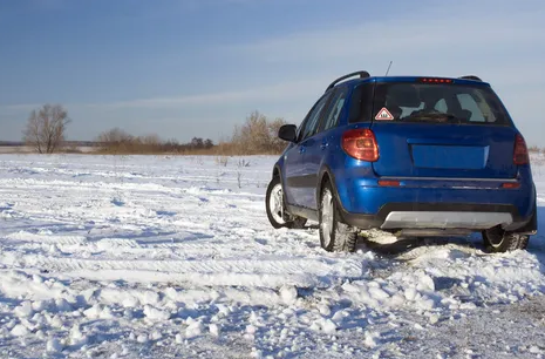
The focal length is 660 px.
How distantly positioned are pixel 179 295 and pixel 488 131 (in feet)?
9.51

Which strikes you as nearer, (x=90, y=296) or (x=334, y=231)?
(x=90, y=296)

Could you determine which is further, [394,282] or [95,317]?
[394,282]

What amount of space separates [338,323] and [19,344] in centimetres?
166

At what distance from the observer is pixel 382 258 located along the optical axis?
575 cm

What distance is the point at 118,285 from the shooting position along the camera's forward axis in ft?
15.0

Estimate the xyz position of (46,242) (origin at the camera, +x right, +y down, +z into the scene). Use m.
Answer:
(-2.17, 0.60, 6.41)

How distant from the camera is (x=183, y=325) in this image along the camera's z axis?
369cm

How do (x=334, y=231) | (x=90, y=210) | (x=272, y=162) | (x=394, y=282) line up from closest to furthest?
1. (x=394, y=282)
2. (x=334, y=231)
3. (x=90, y=210)
4. (x=272, y=162)

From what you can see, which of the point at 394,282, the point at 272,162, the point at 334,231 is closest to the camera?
the point at 394,282

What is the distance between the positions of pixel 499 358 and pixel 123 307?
7.19 feet

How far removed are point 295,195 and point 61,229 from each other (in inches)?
101

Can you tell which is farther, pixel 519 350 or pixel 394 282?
pixel 394 282

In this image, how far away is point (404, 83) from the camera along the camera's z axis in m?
5.81

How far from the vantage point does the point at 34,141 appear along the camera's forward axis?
7955 centimetres

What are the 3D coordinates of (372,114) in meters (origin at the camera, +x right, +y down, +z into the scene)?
(0.85, -0.56, 5.62)

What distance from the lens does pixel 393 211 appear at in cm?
530

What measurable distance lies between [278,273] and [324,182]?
153cm

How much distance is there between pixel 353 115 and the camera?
578 centimetres

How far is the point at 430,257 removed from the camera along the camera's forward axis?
220 inches

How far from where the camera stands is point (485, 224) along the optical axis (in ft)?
17.9

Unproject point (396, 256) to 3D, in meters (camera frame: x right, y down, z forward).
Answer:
(1.12, 0.69, 5.92)

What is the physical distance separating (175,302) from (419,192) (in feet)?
7.24
